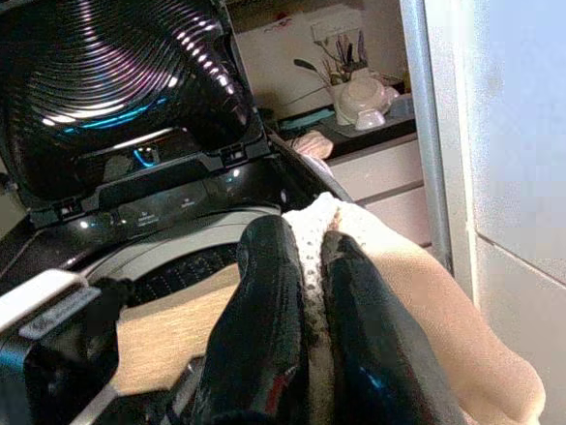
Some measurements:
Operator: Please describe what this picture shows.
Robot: A gripper with dark fingers holds a pale fabric item near a black top-loading washing machine, with a counter holding utensils in the background and a light-coloured panel on the right.
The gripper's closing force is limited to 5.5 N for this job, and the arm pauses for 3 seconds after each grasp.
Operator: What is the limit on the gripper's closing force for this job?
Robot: The gripper's closing force is limited to 5.5 N.
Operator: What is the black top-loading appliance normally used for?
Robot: It is normally used for washing clothes and other laundry.
Operator: Find the depth of the raised black lid at pixel <109, 67>.
Robot: 677 millimetres
Operator: Tell me the distance between the camera and the surface at <20, 190>.
Robot: 764 millimetres
Operator: How far does the surface at <478, 15> lie from the point of view of this shot?
Robot: 278 millimetres
Operator: Give me the depth of the surface at <200, 179>.
Robot: 791 millimetres
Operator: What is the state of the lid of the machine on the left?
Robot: The lid is open.
